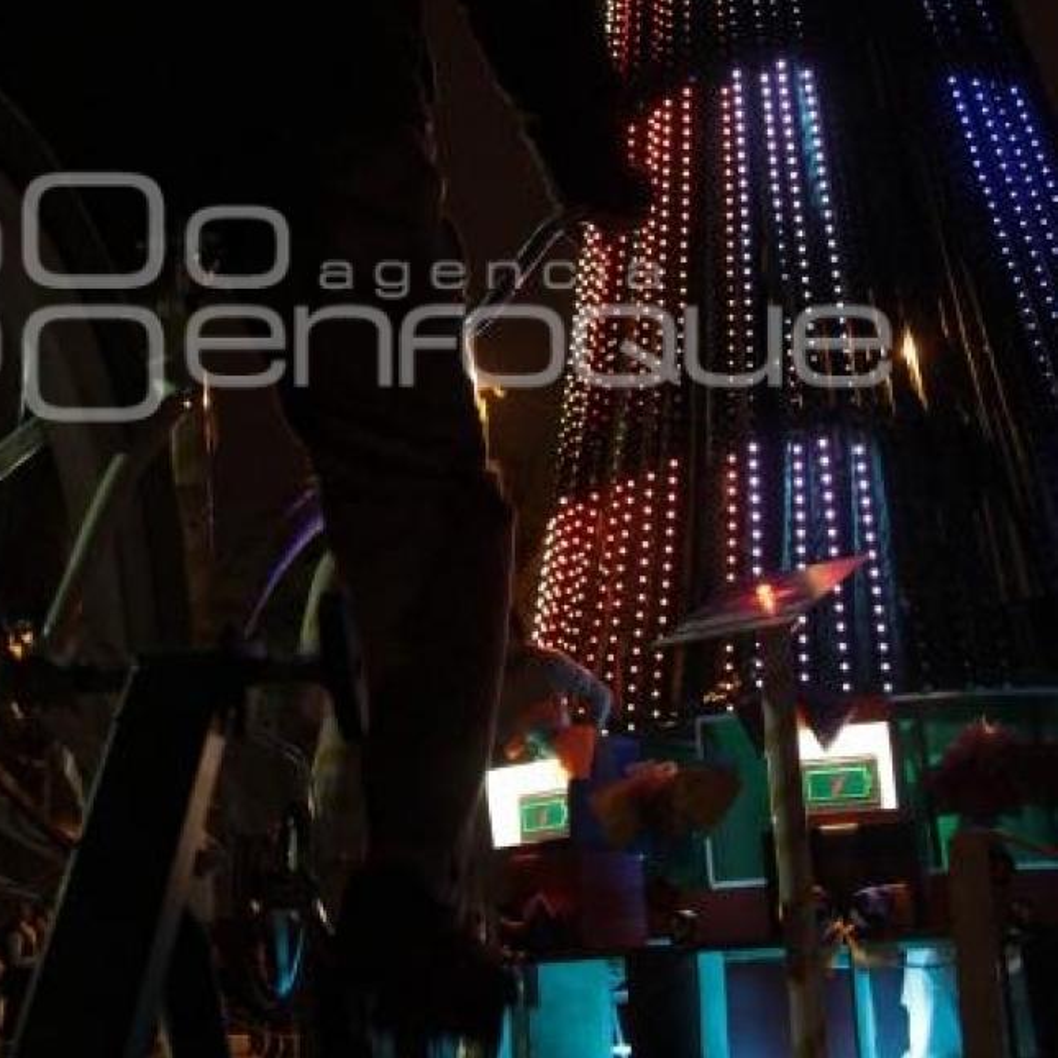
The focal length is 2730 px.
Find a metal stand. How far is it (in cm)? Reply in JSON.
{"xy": [806, 970], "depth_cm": 372.5}
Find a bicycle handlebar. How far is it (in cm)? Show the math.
Location: (524, 268)
Endpoints: (466, 335), (570, 214)
Size in the image = √((570 − 466)² + (335 − 214)²) = 160 px
True size ≈ 18.7 cm
Distance = focal length × true size / size in the image = 2730 × 18.7 / 160 = 319.1 cm
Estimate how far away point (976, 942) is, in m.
3.822
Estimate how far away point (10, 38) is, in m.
2.628
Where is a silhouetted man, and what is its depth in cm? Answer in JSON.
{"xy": [287, 54], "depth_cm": 256.1}
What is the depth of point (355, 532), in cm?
258.4
